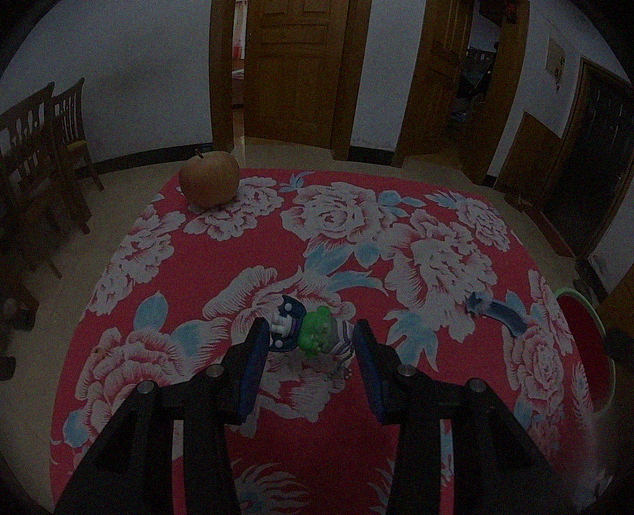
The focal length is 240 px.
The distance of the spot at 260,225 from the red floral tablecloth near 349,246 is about 92 millimeters.
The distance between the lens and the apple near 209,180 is 226 millimeters.
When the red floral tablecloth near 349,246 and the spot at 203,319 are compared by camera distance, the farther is the red floral tablecloth near 349,246.
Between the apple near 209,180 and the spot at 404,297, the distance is 220 millimeters.
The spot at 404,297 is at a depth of 196 millimeters.
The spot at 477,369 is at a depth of 150 millimeters.
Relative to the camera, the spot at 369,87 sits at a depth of 1270 millimeters.
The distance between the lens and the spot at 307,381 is 143 millimeters.
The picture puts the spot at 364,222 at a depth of 262 millimeters.
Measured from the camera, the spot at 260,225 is 245 millimeters away.
